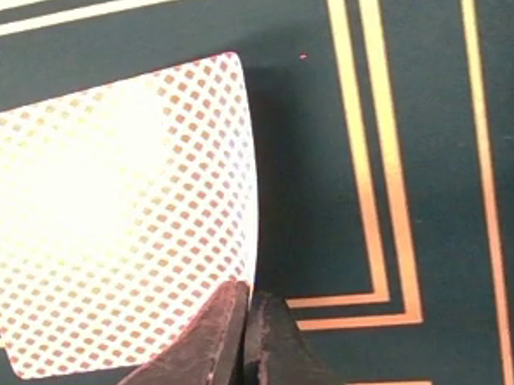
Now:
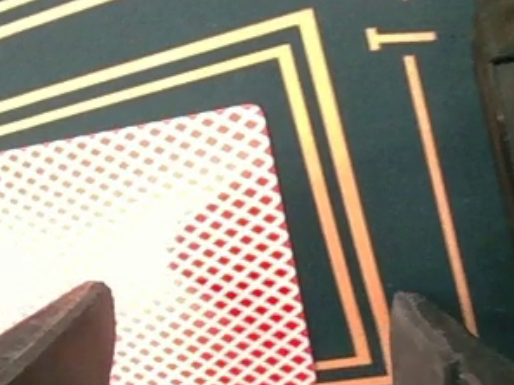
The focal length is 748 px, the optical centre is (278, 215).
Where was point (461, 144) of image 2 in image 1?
[509, 79]
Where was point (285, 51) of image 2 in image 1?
out of view
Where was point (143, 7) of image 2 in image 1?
out of view
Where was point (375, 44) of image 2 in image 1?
out of view
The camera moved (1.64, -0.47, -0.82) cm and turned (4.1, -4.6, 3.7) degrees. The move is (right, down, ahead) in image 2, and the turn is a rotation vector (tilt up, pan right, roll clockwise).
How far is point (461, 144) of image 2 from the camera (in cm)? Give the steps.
Match in image 1: (509, 79)
Lens distortion: small
Corrected for the turn = (509, 79) rotated by (-4.1, 4.6, -3.7) degrees = (566, 114)
Disparity in x = 566 - 461 = 105 px
Pixels from centre = 566 - 278 = 288 px
Depth = (focal length * move right - pixels from centre * move ahead) / disparity = (748 * 1.64 - 288 * (-0.82)) / 105 = (1226.72 - (-236.16)) / 105 = 1462.88 / 105 = 13.9 cm
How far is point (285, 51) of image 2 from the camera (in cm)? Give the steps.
Match in image 1: out of view, so can't triangulate
Depth by eye ~ 14.5 cm
